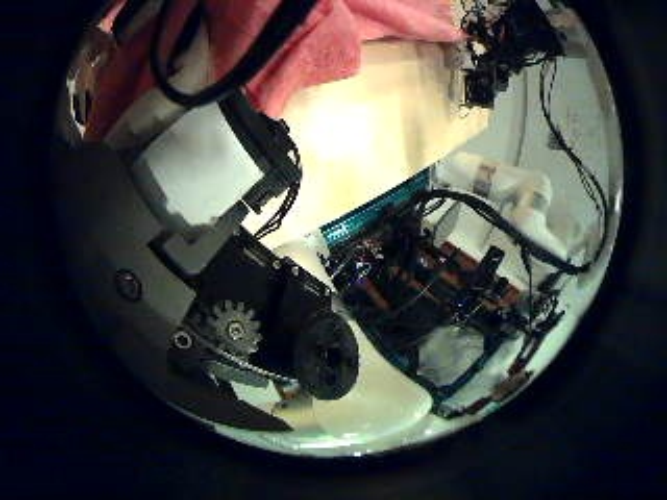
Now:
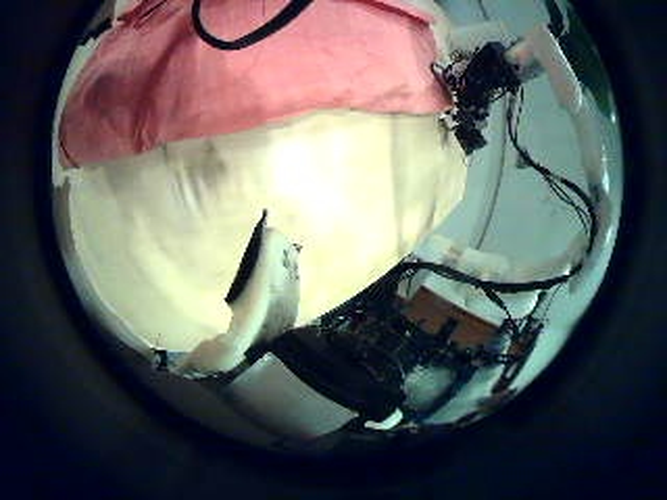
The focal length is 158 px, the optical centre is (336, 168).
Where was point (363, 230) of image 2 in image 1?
[364, 89]
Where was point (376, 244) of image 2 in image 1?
[386, 122]
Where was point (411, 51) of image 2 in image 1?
out of view
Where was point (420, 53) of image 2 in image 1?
out of view
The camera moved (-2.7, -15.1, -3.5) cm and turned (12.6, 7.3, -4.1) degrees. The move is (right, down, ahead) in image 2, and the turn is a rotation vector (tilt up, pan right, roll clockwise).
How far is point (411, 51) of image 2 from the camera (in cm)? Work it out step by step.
Same point in image 1: out of view, so can't triangulate
Depth by eye ≈ 21.8 cm
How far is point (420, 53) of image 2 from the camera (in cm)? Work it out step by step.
Same point in image 1: out of view, so can't triangulate
Depth by eye ≈ 23.8 cm
